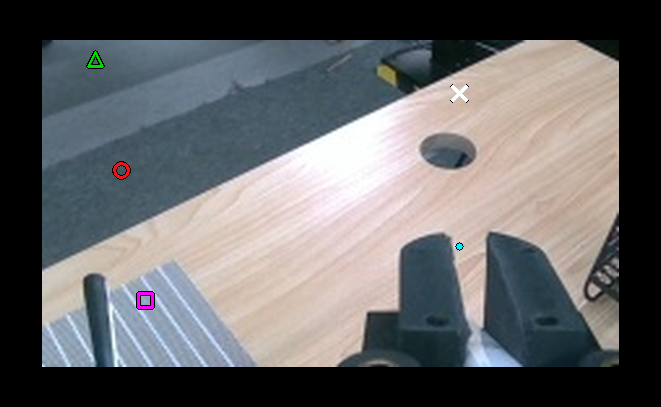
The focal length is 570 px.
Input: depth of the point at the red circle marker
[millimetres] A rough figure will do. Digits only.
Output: 1427
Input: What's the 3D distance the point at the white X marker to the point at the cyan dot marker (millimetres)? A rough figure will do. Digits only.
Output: 202
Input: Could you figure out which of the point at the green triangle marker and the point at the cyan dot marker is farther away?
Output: point at the green triangle marker
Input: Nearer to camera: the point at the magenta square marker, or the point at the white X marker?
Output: point at the magenta square marker
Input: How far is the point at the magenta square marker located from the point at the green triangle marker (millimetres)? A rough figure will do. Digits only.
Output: 1583
